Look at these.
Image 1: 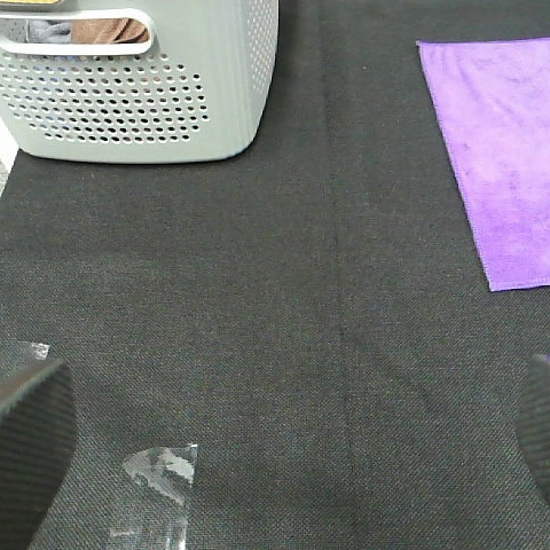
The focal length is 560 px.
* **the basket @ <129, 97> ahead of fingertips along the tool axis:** 13.2 inches
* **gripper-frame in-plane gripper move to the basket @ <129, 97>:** 4.7 inches left, 1.1 inches up
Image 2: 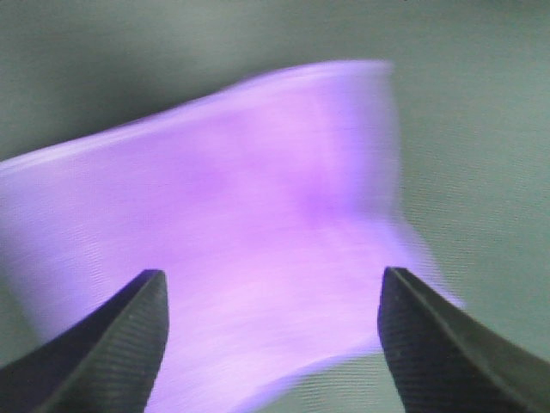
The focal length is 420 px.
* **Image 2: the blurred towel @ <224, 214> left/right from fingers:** 1.0 inches left
